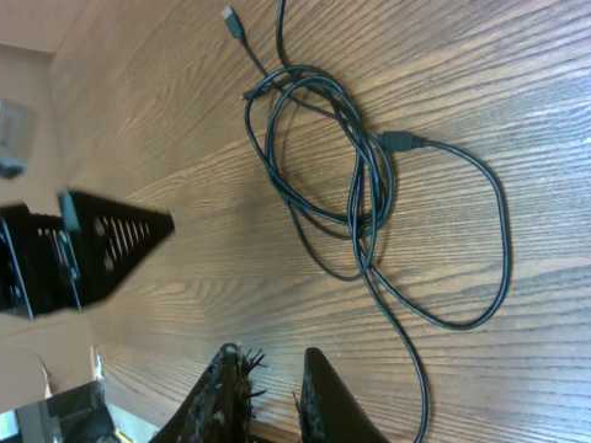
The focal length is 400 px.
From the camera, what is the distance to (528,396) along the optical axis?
287mm

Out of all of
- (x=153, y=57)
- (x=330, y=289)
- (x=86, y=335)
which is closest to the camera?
(x=330, y=289)

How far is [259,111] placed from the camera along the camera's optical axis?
0.44 meters

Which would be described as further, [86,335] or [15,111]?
[86,335]

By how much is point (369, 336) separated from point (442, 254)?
0.359 feet

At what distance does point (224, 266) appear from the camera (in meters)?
0.52

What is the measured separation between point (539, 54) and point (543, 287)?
15.1 cm

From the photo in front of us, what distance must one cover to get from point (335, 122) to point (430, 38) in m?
0.10

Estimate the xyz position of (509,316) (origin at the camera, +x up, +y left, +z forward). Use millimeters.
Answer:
(-68, -151, 288)

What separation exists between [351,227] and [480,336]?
0.13 metres

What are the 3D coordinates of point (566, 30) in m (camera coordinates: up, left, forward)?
(0.116, -0.164, 0.245)

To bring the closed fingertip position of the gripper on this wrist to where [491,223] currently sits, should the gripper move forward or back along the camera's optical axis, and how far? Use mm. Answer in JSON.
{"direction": "forward", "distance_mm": 193}

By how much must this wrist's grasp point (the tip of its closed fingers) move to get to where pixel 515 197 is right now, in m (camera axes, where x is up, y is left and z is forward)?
(0.051, -0.153, 0.181)

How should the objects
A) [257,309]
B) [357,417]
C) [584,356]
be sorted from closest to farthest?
[357,417] < [584,356] < [257,309]

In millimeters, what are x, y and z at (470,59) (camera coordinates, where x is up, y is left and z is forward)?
(114, -123, 284)

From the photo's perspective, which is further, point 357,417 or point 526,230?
point 526,230

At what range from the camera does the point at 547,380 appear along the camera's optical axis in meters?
0.28

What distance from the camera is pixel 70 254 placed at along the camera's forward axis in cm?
21.5

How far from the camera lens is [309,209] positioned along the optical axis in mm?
397

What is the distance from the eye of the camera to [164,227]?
0.27 metres

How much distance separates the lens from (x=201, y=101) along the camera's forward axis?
1.667ft

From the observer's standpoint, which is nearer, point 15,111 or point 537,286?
point 15,111

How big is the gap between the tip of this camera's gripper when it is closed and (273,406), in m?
0.43

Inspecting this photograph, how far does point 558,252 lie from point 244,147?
321mm

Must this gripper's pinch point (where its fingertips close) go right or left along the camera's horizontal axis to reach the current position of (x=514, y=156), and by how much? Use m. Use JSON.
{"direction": "right", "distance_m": 0.151}

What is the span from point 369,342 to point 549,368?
143mm

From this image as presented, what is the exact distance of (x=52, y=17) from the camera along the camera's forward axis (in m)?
0.76
